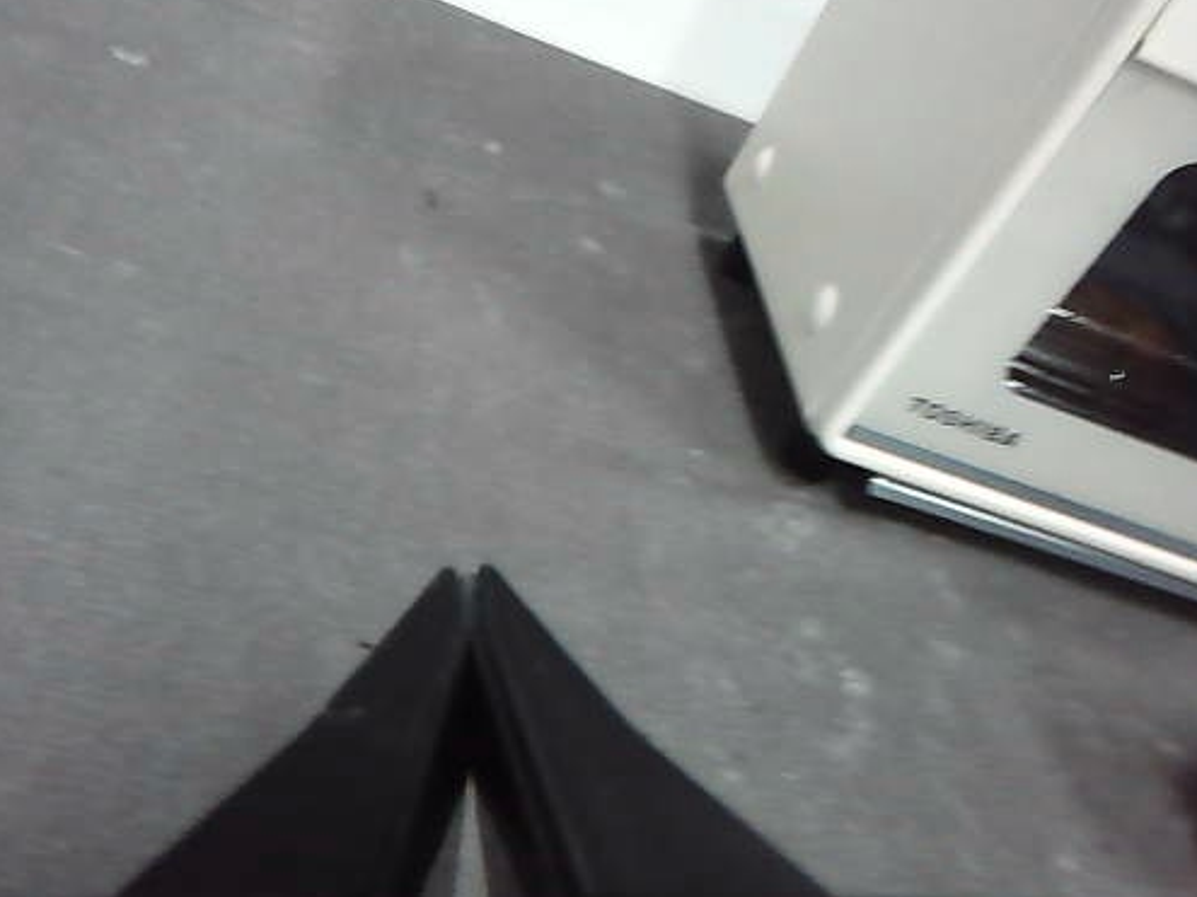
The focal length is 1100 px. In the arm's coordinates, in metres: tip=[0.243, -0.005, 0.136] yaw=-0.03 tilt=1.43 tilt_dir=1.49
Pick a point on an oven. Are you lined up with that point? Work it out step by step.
Oven: pixel (997, 184)
Going straight down, the gripper lands: below the image
Offset right in the image ≈ 0.154 m
Offset up in the image ≈ 0.210 m
Image right, in the arm's axes = (cos(yaw), sin(yaw)) = (cos(-0.03), sin(-0.03)) = (1.000, -0.030)
Image up, in the arm's axes = (-sin(yaw), cos(yaw)) = (0.030, 1.000)
Move = offset right × image right + offset up × image up = 0.154 × (1.000, -0.030) + 0.210 × (0.030, 1.000) = (0.160, 0.205) m
Target = tip + move = (0.243, -0.005) + (0.160, 0.205) = (0.403, 0.200) m
Distance to move = √(0.160² + 0.205²) = 0.260 m
Lined up (within 0.02 m)? 0.260 ≥ 0.02, so no
